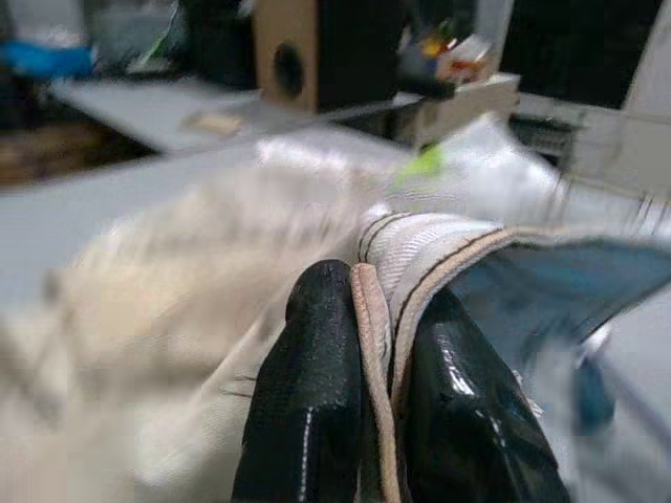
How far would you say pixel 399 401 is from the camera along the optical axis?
6.3 cm

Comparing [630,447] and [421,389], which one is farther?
[630,447]

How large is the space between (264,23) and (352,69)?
0.770 ft

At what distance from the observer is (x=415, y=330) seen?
6.6 centimetres

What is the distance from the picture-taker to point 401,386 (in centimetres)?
6.4

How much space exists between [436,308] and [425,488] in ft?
0.085

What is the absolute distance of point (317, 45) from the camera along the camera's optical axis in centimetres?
82.6

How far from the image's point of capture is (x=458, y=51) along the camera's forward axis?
1162mm

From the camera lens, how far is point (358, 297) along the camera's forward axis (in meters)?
0.072

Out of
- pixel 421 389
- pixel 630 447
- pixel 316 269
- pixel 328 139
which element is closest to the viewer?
pixel 421 389

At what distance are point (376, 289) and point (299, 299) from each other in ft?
0.044

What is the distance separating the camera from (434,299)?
2.74 inches

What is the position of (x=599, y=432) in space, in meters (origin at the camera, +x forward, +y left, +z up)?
(0.251, -0.155, -0.106)

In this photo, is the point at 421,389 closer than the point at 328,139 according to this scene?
Yes

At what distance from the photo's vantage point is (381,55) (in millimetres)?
902

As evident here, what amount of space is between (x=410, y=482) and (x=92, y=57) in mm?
1378

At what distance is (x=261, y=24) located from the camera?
3.072 feet

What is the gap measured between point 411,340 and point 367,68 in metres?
0.927

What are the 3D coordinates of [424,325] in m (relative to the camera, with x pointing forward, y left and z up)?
(0.066, -0.013, -0.011)

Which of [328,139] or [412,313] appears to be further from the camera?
[328,139]

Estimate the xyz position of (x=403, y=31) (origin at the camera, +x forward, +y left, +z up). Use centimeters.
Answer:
(91.3, -14.0, 48.3)

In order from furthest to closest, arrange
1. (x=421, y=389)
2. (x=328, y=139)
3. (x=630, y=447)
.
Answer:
(x=328, y=139)
(x=630, y=447)
(x=421, y=389)
